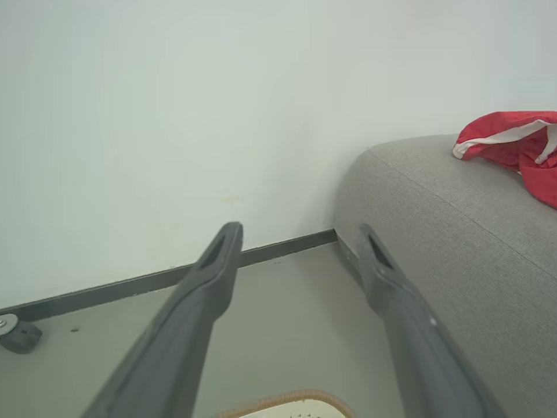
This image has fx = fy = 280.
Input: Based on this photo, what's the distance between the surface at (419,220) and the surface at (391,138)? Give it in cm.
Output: 33.0
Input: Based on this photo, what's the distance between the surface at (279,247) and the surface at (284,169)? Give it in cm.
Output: 23.4
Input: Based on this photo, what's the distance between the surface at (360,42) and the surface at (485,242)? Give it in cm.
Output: 44.1
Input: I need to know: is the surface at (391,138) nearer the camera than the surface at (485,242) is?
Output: No
